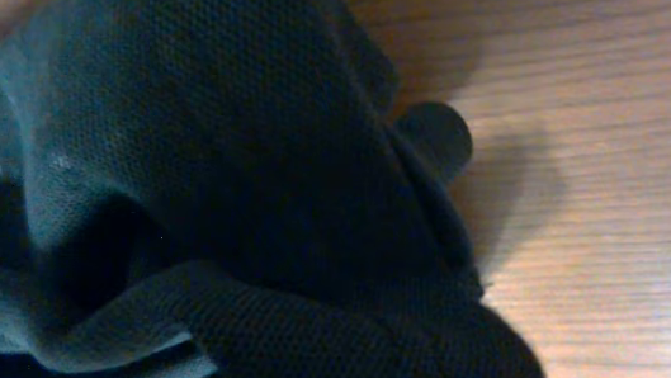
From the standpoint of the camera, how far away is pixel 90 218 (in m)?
0.08

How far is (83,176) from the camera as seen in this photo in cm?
7.5

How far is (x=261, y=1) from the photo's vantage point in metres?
0.07

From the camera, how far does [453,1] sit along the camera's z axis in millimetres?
98

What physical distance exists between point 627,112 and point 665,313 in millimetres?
97

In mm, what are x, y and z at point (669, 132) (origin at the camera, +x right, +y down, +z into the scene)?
(91, -15, 117)

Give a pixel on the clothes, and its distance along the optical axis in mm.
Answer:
(198, 168), 76 mm

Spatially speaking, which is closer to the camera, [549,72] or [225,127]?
[225,127]

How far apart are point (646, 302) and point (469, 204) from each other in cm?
8.5

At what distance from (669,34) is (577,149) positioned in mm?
34

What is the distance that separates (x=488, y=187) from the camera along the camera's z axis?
0.13 m

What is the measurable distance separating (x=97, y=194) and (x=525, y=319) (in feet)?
0.53

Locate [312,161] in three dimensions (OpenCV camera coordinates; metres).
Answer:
(-0.004, -0.005, 0.079)

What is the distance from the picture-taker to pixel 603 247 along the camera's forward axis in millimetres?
144

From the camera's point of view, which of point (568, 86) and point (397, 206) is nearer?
point (397, 206)

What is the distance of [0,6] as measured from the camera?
0.331 feet

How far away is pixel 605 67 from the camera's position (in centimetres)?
10.7

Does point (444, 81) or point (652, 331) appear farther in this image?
point (652, 331)
